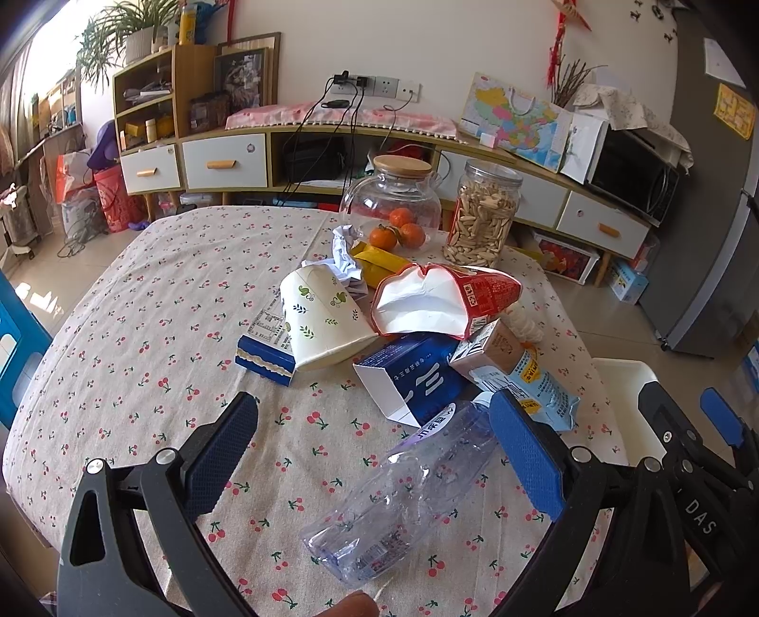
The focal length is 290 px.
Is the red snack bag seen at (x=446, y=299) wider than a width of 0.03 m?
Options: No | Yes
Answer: Yes
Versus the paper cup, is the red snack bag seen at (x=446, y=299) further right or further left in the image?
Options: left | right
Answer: right
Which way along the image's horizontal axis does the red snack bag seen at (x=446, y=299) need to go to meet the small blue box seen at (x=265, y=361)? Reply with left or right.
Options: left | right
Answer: left
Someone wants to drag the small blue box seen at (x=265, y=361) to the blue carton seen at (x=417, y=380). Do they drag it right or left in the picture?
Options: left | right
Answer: right
